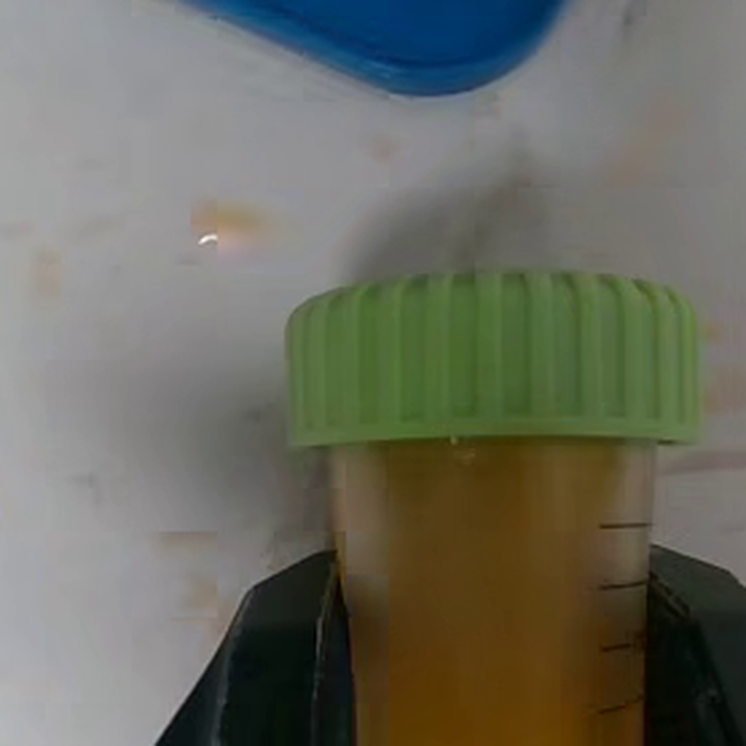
> need width of the green cap
around 0.5 inches
> The green cap — real length?
around 1.3 inches
